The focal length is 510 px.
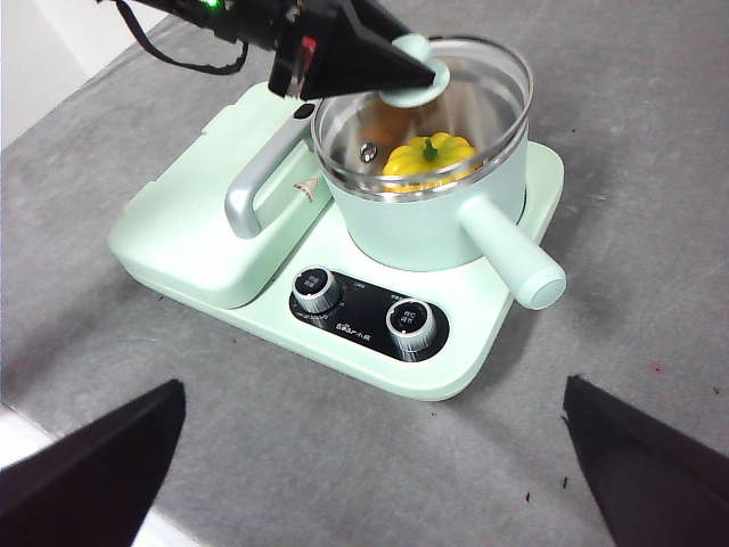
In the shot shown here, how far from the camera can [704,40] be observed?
57.2 cm

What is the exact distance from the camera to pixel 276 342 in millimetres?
415

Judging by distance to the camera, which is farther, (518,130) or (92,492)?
(518,130)

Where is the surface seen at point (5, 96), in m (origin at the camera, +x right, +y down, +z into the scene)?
(-0.933, -0.445, 1.298)

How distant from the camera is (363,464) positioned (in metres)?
0.376

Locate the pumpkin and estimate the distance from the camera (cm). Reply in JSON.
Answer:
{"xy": [429, 155], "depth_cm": 39.1}

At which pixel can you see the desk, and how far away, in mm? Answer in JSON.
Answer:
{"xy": [638, 137], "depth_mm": 508}

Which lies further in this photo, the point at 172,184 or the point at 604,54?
the point at 604,54

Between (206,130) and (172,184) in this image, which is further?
(206,130)

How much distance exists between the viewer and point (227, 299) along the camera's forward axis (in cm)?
41.0

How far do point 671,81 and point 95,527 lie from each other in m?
0.631

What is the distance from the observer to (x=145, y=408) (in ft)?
0.344

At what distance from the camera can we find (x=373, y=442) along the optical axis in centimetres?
38.4

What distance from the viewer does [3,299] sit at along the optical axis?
0.579 metres

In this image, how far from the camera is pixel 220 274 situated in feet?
1.333

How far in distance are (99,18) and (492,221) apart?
1.279m

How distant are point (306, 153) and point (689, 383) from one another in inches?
13.50

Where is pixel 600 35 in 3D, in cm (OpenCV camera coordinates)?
(27.2, -28.4, 61.9)

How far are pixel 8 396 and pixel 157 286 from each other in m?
0.189
